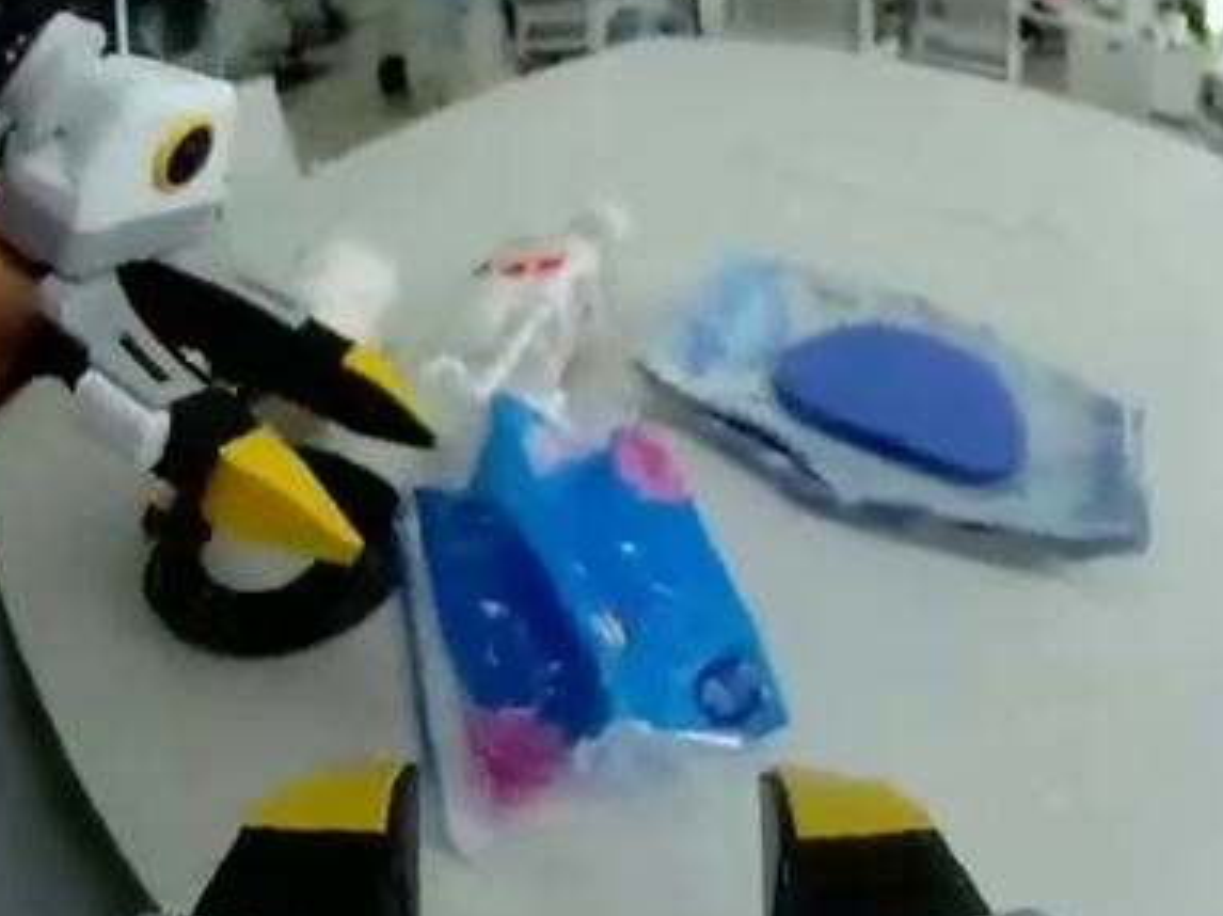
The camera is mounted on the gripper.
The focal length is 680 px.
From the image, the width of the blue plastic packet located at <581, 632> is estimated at 0.104 metres.
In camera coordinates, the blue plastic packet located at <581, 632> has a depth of 0.170 metres.
